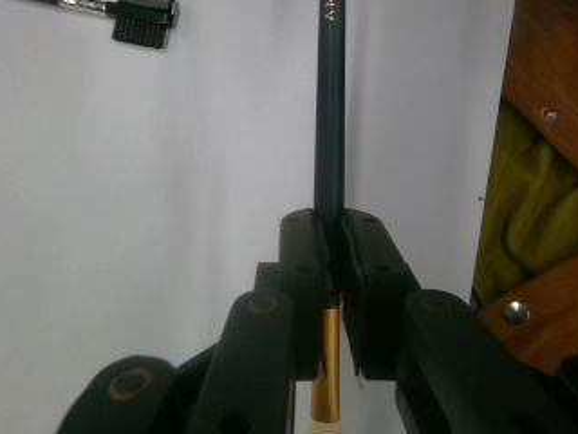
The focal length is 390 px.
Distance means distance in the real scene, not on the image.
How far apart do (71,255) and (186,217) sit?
5.2cm

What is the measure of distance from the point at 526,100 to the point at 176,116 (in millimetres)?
205

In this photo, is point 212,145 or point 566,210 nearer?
point 212,145

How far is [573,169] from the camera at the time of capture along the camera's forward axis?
0.759 ft

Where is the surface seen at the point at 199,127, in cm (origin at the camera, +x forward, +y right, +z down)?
(17.7, -4.0, -4.0)

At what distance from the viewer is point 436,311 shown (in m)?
0.07

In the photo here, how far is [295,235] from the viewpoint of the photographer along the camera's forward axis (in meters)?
0.09

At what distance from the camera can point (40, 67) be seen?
0.569 ft

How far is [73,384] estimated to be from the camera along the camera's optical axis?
0.17m

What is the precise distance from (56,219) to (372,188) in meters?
0.14

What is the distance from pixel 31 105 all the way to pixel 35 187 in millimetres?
36

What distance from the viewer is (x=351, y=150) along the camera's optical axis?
0.18 meters

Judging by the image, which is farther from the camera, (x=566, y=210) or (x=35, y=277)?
(x=566, y=210)

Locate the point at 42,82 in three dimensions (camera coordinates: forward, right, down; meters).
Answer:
(0.173, -0.109, -0.060)

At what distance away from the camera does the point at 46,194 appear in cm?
17.1

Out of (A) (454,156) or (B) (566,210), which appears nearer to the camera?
(A) (454,156)

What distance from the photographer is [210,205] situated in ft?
0.58
